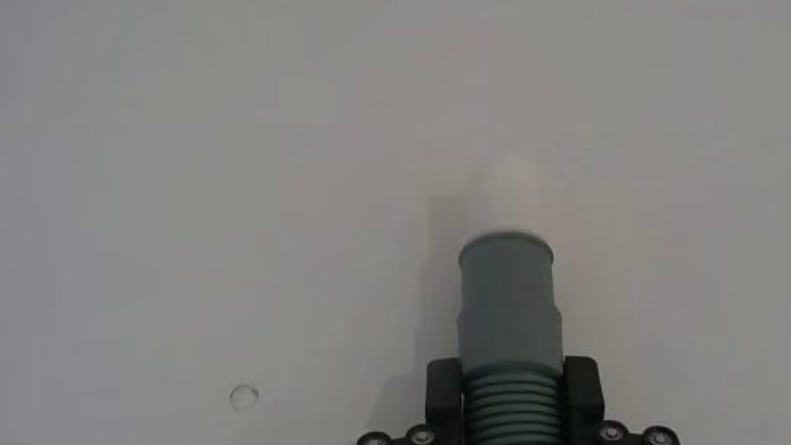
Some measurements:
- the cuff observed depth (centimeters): 17
